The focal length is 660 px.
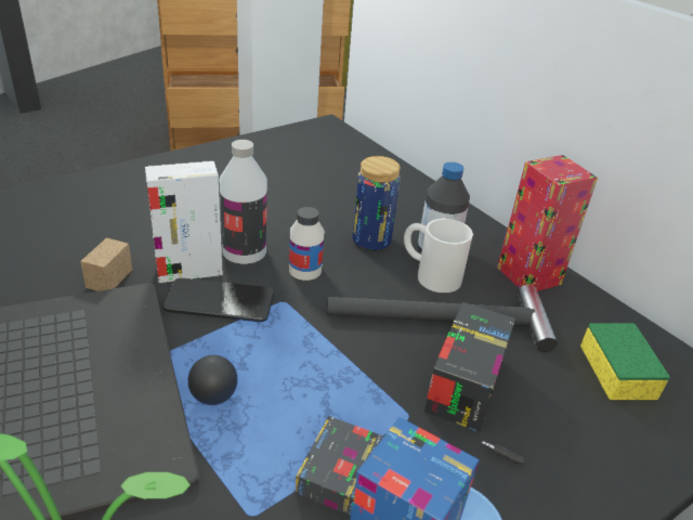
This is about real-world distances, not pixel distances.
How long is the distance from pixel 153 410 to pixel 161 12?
178.8 centimetres

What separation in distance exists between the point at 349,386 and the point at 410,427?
11.66 inches

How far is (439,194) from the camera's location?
0.961 meters

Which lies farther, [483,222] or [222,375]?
[483,222]

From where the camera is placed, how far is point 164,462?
674 mm

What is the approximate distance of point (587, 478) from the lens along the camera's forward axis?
719 millimetres

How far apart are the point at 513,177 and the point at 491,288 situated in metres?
0.251

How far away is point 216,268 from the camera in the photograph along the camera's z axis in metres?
0.942

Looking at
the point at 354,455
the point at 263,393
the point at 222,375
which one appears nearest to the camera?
the point at 354,455

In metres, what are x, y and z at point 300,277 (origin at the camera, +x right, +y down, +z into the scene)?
(-0.068, 0.026, 0.958)

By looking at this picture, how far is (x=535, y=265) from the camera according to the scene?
0.943m

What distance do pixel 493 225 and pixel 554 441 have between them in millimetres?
449

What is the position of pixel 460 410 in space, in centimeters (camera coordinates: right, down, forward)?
(12.9, 17.0, 75.0)

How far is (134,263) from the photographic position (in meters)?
0.960

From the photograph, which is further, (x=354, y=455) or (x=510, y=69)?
(x=510, y=69)

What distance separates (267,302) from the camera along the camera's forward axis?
89.9cm

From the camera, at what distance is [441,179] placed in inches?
37.99
